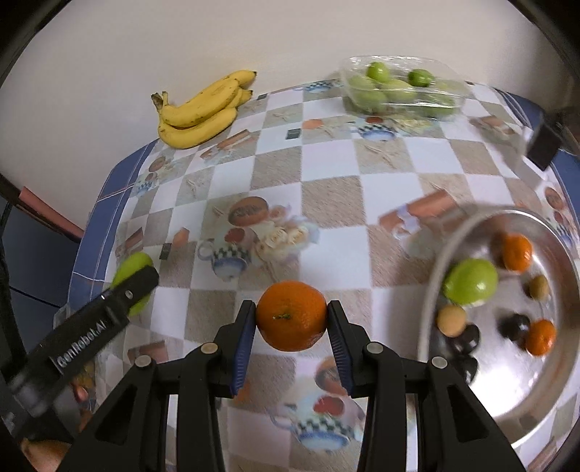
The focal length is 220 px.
Which is further off, point x=312, y=348 or point x=375, y=88?
Answer: Point x=375, y=88.
How far is point x=291, y=184 from where the picture was taken (centimetres)?
Answer: 25 cm.
Between point x=276, y=132 and point x=375, y=88, what's the distance (centimetres)?
Answer: 15 cm.
Given point x=151, y=305 and point x=276, y=132, return the one closer to the camera.
Answer: Point x=151, y=305.
